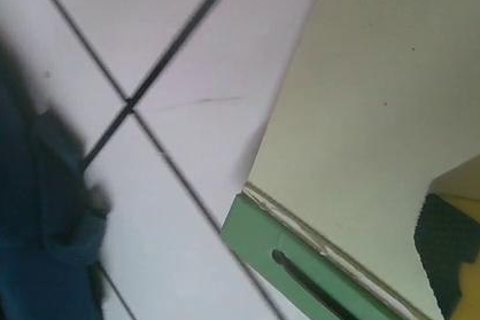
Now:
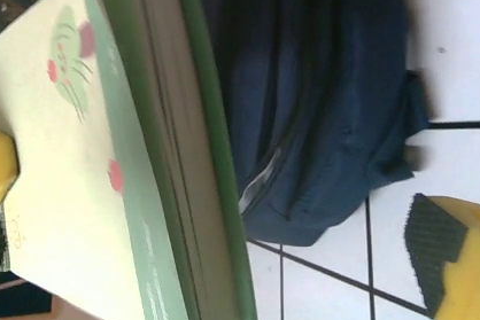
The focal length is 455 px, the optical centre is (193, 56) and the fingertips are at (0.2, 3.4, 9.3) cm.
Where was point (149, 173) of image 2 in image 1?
out of view
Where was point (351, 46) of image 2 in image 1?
out of view
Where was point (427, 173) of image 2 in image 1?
[118, 209]
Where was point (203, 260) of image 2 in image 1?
out of view
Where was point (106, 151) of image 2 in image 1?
out of view
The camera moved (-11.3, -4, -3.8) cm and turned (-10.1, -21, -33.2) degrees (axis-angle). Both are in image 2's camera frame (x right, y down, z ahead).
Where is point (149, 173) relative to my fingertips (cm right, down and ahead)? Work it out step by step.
Same point in image 1: out of view, so can't triangulate
Depth by eye ≈ 9.3 cm
Right of the camera = (x - centre x) × depth / focal length = (149 - 193) × 9.3 / 455 = -0.9 cm
Down from the camera = (y - centre y) × depth / focal length = (173 - 56) × 9.3 / 455 = 2.4 cm
Offset = (right, down, depth) - fingertips = (-0.9, 2.4, 9.3) - (0.2, 3.4, 9.3) = (-1.1, -1.0, 0.0) cm
Is that point where the fingertips would close? yes
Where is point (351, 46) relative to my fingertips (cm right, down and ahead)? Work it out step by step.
Same point in image 1: out of view, so can't triangulate
Depth by eye ≈ 24.7 cm
Right of the camera = (x - centre x) × depth / focal length = (351 - 193) × 24.7 / 455 = 8.6 cm
Down from the camera = (y - centre y) × depth / focal length = (46 - 56) × 24.7 / 455 = -0.5 cm
Offset = (right, down, depth) - fingertips = (8.6, -0.5, 24.7) - (0.2, 3.4, 9.3) = (8.4, -3.9, 15.4) cm
Is that point where the fingertips would close? no
